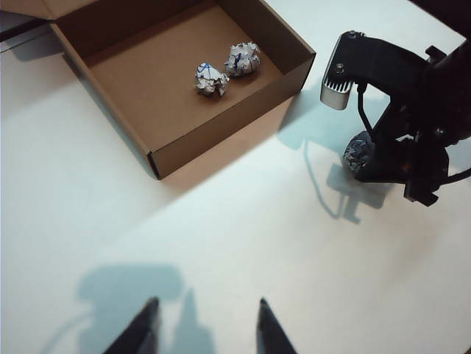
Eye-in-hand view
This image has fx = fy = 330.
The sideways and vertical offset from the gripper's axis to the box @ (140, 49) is 118 millimeters left and 17 millimeters up.
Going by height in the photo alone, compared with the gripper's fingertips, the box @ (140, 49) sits higher.
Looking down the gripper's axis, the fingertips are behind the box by 369 millimeters.
